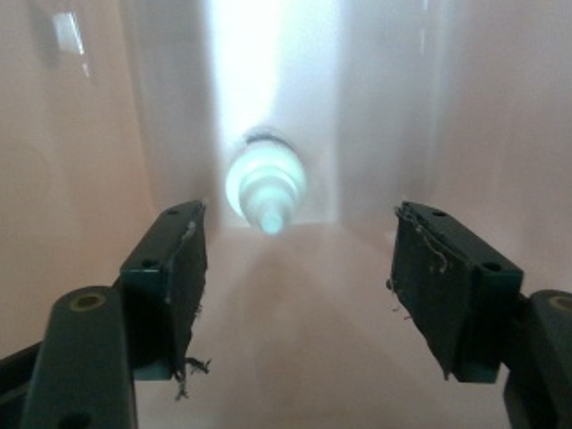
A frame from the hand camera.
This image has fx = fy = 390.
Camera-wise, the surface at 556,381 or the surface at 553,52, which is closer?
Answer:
The surface at 556,381 is closest.
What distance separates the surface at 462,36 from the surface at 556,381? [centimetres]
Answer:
~16.0 cm
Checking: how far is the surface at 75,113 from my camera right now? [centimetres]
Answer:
Its depth is about 17.0 cm.
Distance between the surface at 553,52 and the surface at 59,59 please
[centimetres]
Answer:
Roughly 21.7 cm in a straight line.
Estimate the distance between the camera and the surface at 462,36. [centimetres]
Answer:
Looks like 17.3 cm.
